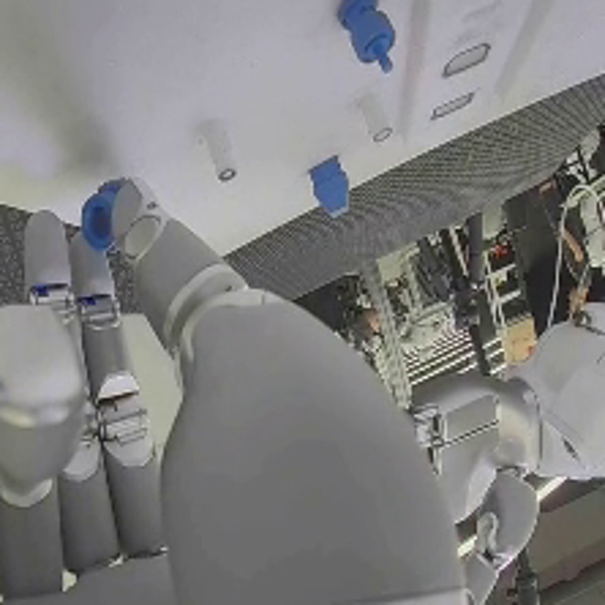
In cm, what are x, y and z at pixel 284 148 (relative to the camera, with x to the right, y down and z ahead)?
(-0.7, -6.4, 18.8)

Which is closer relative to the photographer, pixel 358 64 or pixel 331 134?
pixel 358 64

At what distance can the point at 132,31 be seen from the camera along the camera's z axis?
8.6cm

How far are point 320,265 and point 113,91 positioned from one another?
415 mm

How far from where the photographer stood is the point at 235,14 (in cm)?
10.0

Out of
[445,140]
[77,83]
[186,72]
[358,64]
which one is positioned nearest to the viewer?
[77,83]

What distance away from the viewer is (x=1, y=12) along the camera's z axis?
0.057 meters

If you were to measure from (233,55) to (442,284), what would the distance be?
28.80 inches

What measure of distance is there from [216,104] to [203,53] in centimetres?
2.7

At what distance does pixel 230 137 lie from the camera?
0.158m

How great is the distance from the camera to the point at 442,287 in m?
0.773

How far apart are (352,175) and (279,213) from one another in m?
0.058

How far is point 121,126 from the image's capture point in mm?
118

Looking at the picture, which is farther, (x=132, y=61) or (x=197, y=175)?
(x=197, y=175)

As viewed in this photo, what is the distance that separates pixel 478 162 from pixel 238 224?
0.256 m

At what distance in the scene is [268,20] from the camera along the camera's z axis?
0.108m

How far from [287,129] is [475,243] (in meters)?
0.652

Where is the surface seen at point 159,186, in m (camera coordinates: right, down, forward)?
(-0.067, -0.046, 0.166)

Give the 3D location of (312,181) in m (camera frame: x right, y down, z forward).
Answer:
(0.007, -0.059, 0.224)

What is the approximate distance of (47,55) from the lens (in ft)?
0.249

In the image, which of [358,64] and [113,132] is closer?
[113,132]

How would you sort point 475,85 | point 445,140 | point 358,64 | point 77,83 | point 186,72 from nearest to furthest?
point 77,83 → point 186,72 → point 358,64 → point 475,85 → point 445,140

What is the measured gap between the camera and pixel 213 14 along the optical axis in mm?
96
